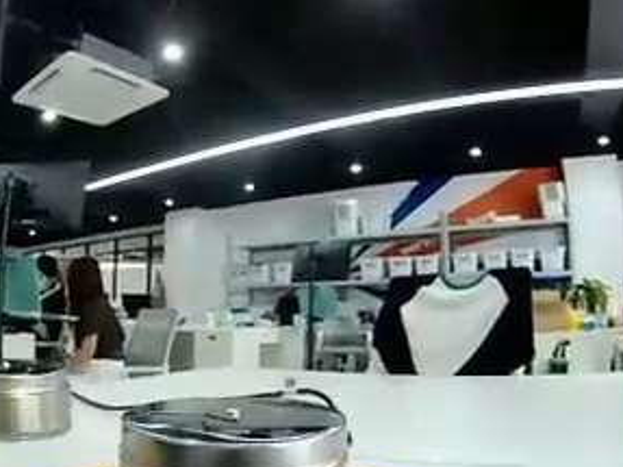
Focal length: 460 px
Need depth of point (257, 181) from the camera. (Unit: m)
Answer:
5.741 m
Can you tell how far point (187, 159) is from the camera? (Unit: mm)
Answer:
4755 mm
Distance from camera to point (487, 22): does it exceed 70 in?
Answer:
Yes
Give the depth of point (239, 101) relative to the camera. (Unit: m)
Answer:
4.284 m
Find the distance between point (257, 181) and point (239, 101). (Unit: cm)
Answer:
158.8 cm
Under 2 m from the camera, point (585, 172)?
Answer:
No
